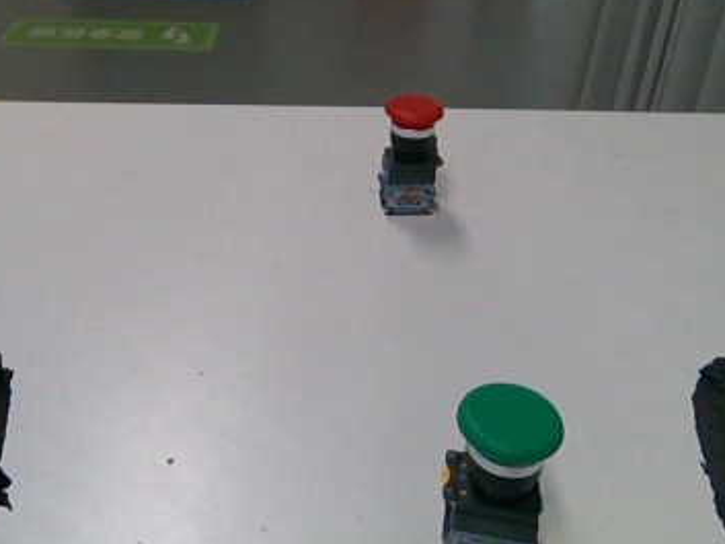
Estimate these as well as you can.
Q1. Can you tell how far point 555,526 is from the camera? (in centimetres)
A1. 36 cm

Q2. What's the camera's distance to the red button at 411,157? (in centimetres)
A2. 54 cm

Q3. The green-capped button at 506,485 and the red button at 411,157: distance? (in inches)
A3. 11 in

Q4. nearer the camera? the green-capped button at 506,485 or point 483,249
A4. The green-capped button at 506,485

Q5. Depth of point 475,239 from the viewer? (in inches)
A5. 21 in

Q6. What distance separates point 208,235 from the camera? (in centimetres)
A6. 52 cm

